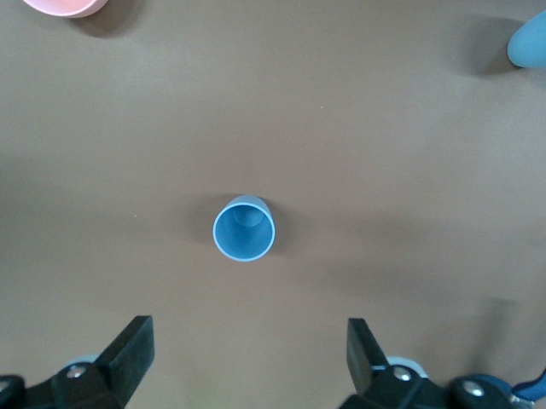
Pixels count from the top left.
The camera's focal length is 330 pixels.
L/R of the cup @ (243, 229) w.r.t. gripper: left
